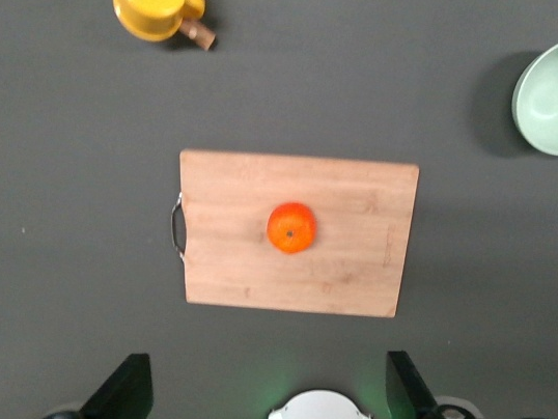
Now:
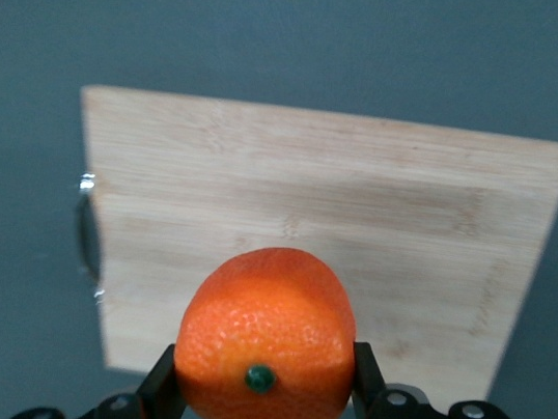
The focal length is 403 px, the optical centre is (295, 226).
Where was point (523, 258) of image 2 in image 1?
[403, 223]
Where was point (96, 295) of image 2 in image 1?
[183, 259]
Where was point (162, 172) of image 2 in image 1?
[218, 191]
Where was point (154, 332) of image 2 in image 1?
[213, 279]
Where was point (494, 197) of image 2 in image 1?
[383, 193]
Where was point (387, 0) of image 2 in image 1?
[322, 105]
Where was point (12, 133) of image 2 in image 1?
[140, 175]
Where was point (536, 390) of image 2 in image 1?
[425, 298]
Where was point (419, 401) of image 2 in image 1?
on the gripper
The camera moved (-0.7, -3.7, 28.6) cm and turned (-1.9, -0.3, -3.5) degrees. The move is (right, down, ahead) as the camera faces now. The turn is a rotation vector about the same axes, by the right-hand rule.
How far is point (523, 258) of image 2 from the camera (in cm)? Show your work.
Match in image 1: (403, 223)
Lens distortion: small
Without the rotation = (403, 223) rotated by (1.9, 0.3, 3.5) degrees = (406, 216)
Shift in x = 406 - 523 = -117 px
Pixels from centre = 406 - 295 = 111 px
Depth = (focal length × move right - pixels from centre × move ahead) / shift = (403 × (-0.7) - 111 × 28.6) / (-117) = (-282.1 - 3174.6) / (-117) = -3456.7 / (-117) = 29.5 cm
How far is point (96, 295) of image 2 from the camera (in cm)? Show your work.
Match in image 1: (183, 259)
Lens distortion: small
Without the rotation = (183, 259) rotated by (1.9, 0.3, 3.5) degrees = (184, 239)
Shift in x = 184 - 96 = 88 px
Pixels from centre = 184 - 295 = -111 px
Depth = (focal length × move right - pixels from centre × move ahead) / shift = (403 × (-0.7) - (-111) × 28.6) / 88 = (-282.1 - (-3174.6)) / 88 = 2892.5 / 88 = 32.9 cm
